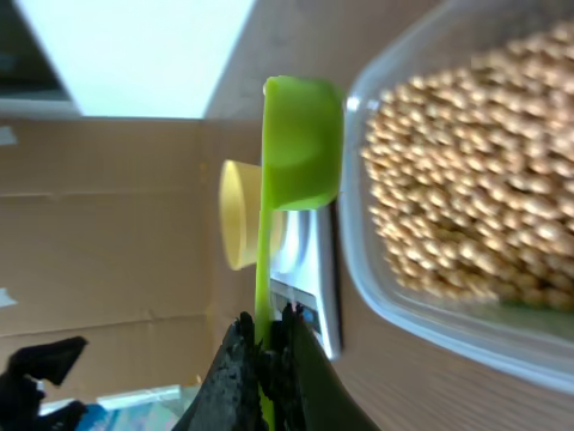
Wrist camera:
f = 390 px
Input: Report the depth value at the green scoop at x=295, y=132.
Output: Seen from the camera, the green scoop at x=295, y=132 lies at a depth of 4.5in.
Input: I need to know: is the spot at pixel x=244, y=205 over 23in from the camera? Answer yes or no.
Output: no
Input: From where the camera is, is the spot at pixel x=74, y=320 the more distant one compared to the spot at pixel x=264, y=64? Answer yes or no.
Output: yes
